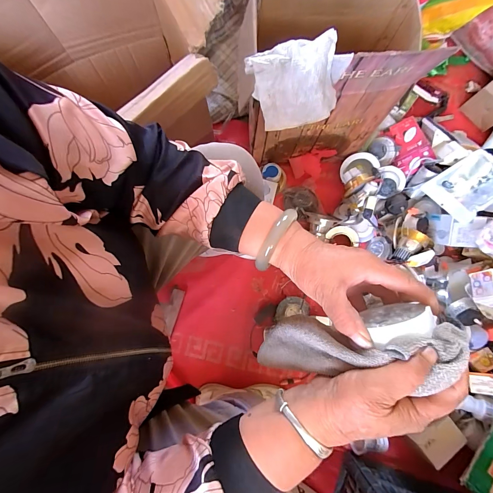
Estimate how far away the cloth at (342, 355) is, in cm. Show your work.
Edge pixels: (257, 353), (469, 362)
Physical span ≈ 19.2 cm
Apparent span = sqrt((469 - 257)^2 + (362 - 353)^2) = 212 px
Focal length ≈ 280 px
Distance from the camera = focal length * physical span / apparent span = 280 * 19.2 / 212 = 25.4 cm
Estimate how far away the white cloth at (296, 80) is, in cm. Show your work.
Edge pixels: (244, 64), (337, 38)
Physical span ≈ 15.2 cm
Apparent span = sqrt((337 - 244)^2 + (64 - 38)^2) = 97 px
Distance from the camera = focal length * physical span / apparent span = 280 * 15.2 / 97 = 43.9 cm
